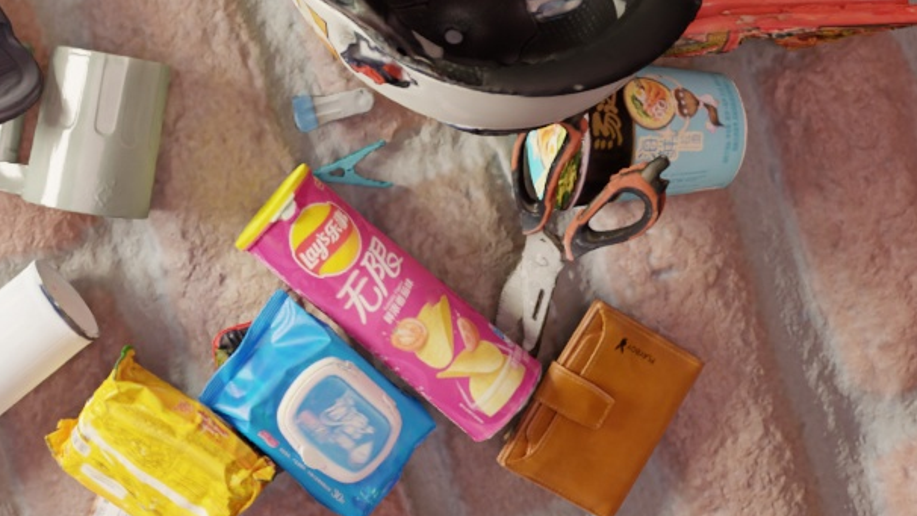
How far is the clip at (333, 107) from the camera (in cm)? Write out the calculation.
Edges: (292, 115), (374, 104)
Physical size across the line of sight ~ 5.6 cm
Size in pixels = sqrt((374 - 292)**2 + (115 - 104)**2) = 83 px
Focal length ~ 1390 px
Distance from the camera = focal length * physical size / size in pixels = 1390 * 5.6 / 83 = 93.8 cm
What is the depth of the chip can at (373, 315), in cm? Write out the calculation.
Edges: (265, 201), (518, 414)
Physical size across the line of sight ~ 22.0 cm
Size in pixels = sqrt((518 - 265)**2 + (414 - 201)**2) = 331 px
Distance from the camera = focal length * physical size / size in pixels = 1390 * 22.0 / 331 = 92.4 cm
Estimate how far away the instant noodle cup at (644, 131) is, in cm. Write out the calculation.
Edges: (520, 151), (747, 120)
Physical size across the line of sight ~ 15.1 cm
Size in pixels = sqrt((747 - 520)**2 + (151 - 120)**2) = 229 px
Distance from the camera = focal length * physical size / size in pixels = 1390 * 15.1 / 229 = 91.7 cm
